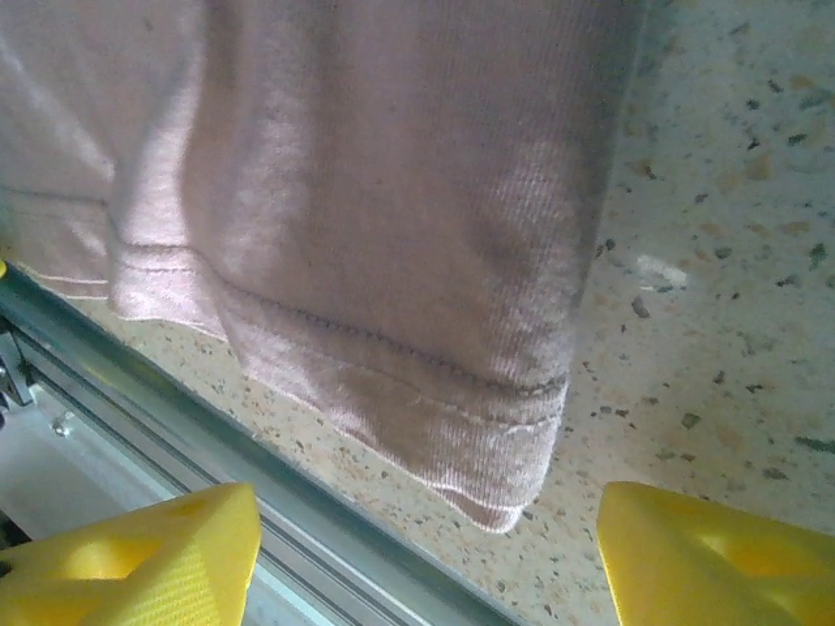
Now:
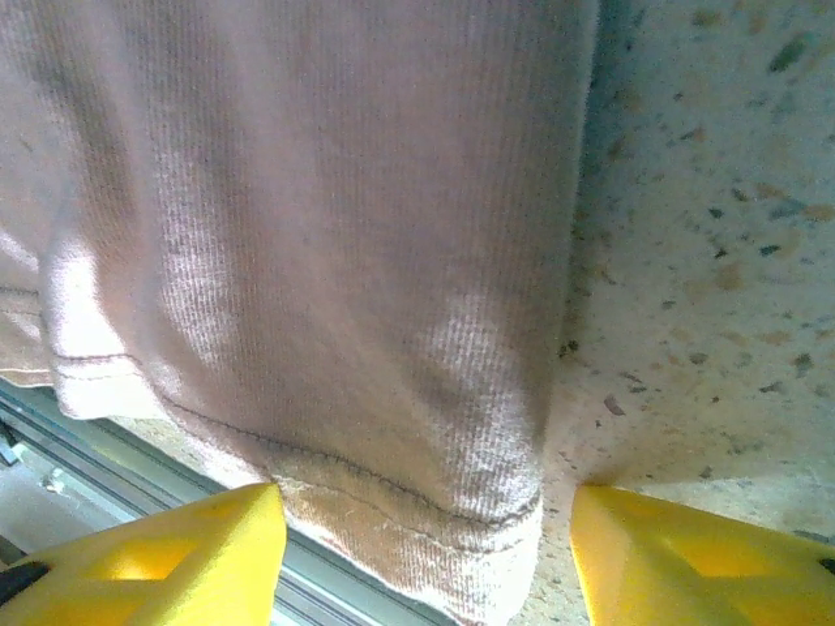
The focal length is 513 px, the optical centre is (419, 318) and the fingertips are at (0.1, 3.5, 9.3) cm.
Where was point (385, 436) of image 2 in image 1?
[431, 305]
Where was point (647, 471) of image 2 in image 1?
[664, 379]
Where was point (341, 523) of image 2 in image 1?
[372, 406]
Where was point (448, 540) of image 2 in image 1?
[478, 409]
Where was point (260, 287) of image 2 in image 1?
[338, 162]
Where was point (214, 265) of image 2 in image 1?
[302, 135]
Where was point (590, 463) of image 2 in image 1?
[611, 373]
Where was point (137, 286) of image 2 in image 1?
[222, 161]
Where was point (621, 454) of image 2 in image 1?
[641, 361]
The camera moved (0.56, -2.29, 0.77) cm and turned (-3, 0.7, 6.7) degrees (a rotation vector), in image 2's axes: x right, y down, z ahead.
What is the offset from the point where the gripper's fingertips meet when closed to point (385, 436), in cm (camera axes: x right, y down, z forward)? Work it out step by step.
Same point in image 1: (431, 305)
Lens distortion: small
Corrected for the turn = (431, 305) rotated by (3, -0.7, -6.7) degrees = (422, 277)
Parallax in y = 277 - 436 = -159 px
Pixels from centre = 277 - 318 = -41 px
Depth = (focal length * move down - pixels from centre * move ahead) / parallax = (513 * (-2.29) - (-41) * 0.77) / (-159) = (-1174.77 - (-31.57)) / (-159) = -1143.2 / (-159) = 7.2 cm
Right of the camera = (x - centre x) * depth / focal length = (385 - 419) * 7.2 / 513 = -0.5 cm
Down from the camera = (y - centre y) * depth / focal length = (436 - 318) * 7.2 / 513 = 1.7 cm
From the fingertips = (right, down, depth) - fingertips = (-0.5, 1.7, 7.2) - (0.1, 3.5, 9.3) = (-0.6, -1.8, -2.1) cm
Between the fingers? no
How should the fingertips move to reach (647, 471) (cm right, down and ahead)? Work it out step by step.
Same point in image 1: (664, 379)
Lens distortion: small
Corrected for the turn = (664, 379) rotated by (3, -0.7, -6.7) degrees = (659, 323)
Parallax in y = 323 - 471 = -148 px
Pixels from centre = 323 - 318 = 5 px
Depth = (focal length * move down - pixels from centre * move ahead) / parallax = (513 * (-2.29) - 5 * 0.77) / (-148) = (-1174.77 - 3.85) / (-148) = -1178.62 / (-148) = 8.0 cm
Right of the camera = (x - centre x) * depth / focal length = (647 - 419) * 8.0 / 513 = 3.6 cm
Down from the camera = (y - centre y) * depth / focal length = (471 - 318) * 8.0 / 513 = 2.4 cm
From the fingertips = (right, down, depth) - fingertips = (3.6, 2.4, 8.0) - (0.1, 3.5, 9.3) = (3.5, -1.1, -1.3) cm
Between the fingers? maybe
